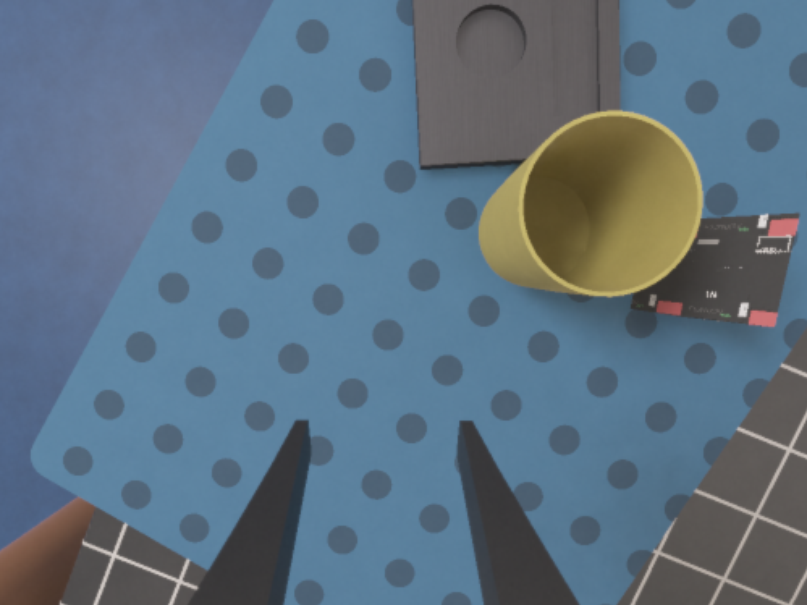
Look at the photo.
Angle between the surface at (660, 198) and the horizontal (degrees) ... 89
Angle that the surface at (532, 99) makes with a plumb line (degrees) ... 90
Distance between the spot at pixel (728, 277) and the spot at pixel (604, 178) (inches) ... 3.7
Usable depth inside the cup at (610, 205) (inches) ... 4.4
